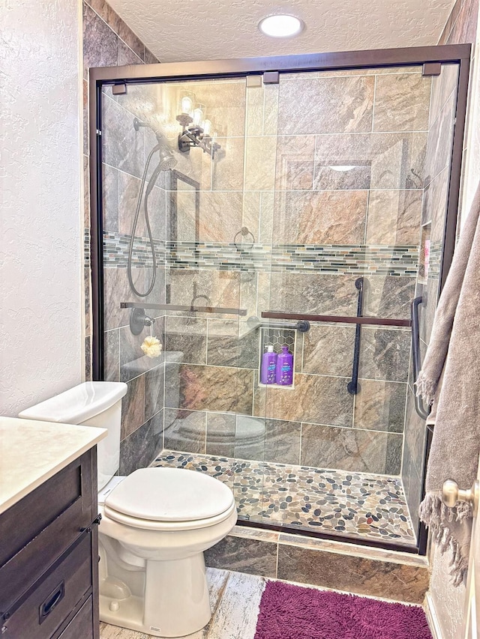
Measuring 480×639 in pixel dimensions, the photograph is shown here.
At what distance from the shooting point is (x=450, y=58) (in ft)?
5.33

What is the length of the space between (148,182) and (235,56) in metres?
0.89

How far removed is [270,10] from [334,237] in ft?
3.74

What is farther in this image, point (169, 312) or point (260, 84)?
point (169, 312)

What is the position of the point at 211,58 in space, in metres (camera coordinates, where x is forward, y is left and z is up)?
(2.40, 0.16, 1.46)

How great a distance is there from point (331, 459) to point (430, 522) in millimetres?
1723

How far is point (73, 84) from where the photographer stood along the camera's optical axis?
5.59 feet

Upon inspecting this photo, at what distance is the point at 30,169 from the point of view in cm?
146

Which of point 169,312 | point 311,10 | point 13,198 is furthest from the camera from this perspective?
point 169,312

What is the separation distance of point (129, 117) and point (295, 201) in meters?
1.00

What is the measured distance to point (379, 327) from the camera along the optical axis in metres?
2.48

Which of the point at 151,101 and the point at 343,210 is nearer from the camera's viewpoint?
the point at 151,101

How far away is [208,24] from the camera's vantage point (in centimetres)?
202

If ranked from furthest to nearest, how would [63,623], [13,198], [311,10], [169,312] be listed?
[169,312] → [311,10] → [13,198] → [63,623]

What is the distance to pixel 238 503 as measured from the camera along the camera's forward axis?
6.76 feet

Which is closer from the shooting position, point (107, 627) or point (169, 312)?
point (107, 627)

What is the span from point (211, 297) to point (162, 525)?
1194 mm

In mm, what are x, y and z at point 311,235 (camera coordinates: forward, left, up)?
(2502, -418, 490)

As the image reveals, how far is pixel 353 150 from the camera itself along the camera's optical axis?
239cm

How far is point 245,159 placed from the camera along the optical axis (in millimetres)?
2162

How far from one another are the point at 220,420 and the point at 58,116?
5.60 ft

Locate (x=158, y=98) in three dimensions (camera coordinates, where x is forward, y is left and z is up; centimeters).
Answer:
(201, 38, 104)

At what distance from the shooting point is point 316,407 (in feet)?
8.53
